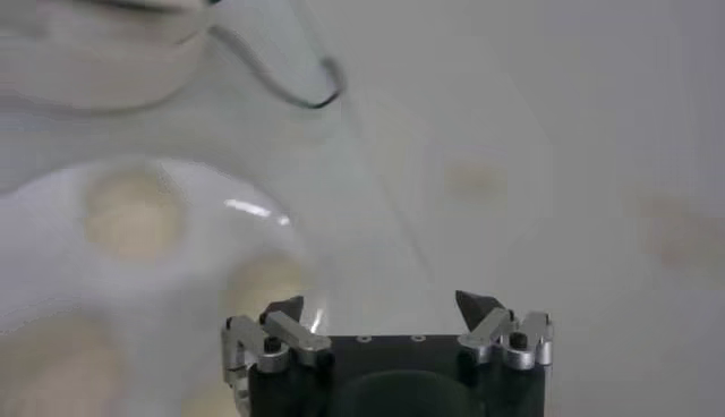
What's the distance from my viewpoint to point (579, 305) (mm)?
447 millimetres.

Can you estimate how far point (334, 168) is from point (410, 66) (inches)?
About 7 inches, straight-line.

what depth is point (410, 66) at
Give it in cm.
About 53 centimetres.

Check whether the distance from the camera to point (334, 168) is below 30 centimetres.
Nope

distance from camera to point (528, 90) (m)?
I'd say 0.43 metres.

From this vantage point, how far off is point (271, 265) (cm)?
About 42 centimetres from the camera.

